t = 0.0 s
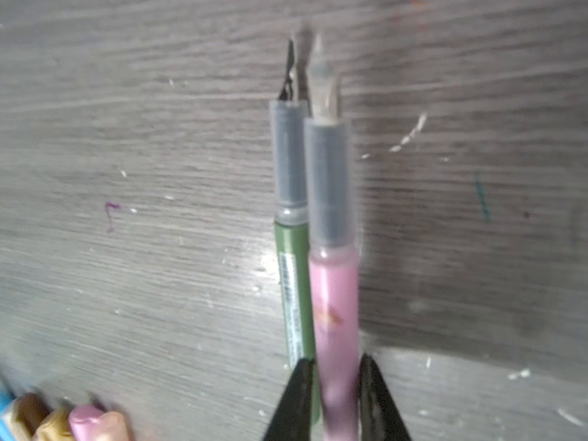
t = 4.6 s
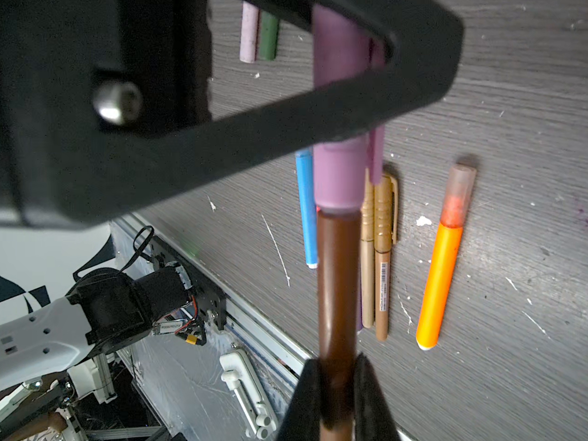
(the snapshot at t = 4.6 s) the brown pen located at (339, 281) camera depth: 7.0 cm
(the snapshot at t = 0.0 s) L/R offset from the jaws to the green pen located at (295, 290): 1.2 cm to the left
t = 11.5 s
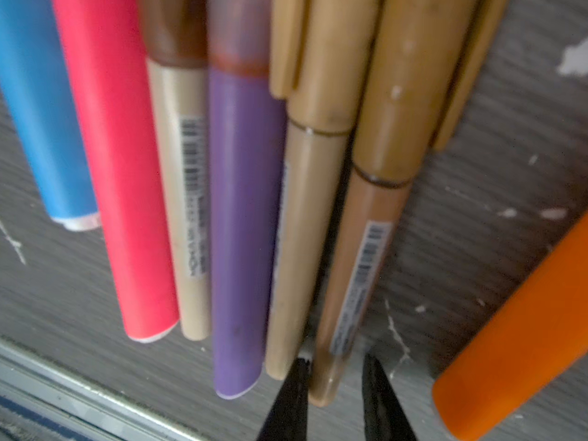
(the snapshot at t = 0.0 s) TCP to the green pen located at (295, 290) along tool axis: 0.8 cm
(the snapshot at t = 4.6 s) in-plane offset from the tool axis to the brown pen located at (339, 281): 0.1 cm to the right; 4.0 cm up
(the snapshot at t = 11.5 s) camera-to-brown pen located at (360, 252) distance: 6.4 cm
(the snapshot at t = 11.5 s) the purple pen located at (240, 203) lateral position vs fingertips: 1.9 cm to the left
